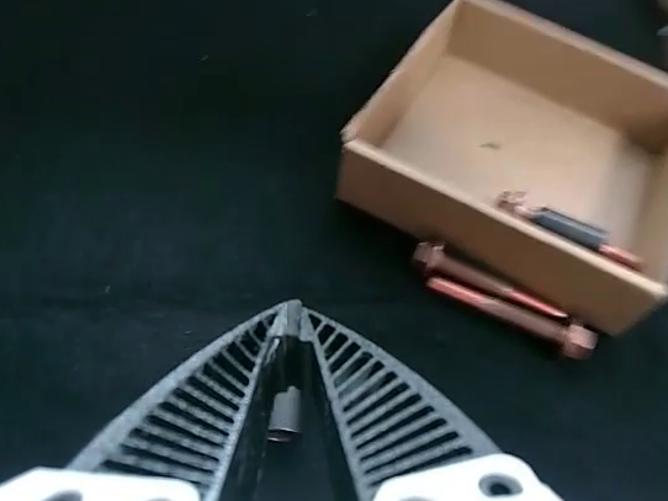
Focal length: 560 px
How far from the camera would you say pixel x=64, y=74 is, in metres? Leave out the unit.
0.303
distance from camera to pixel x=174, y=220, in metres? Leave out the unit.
0.260
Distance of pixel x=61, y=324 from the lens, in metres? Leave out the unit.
0.225
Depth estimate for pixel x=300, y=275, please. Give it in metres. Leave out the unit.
0.254
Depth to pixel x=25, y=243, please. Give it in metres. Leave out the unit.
0.243
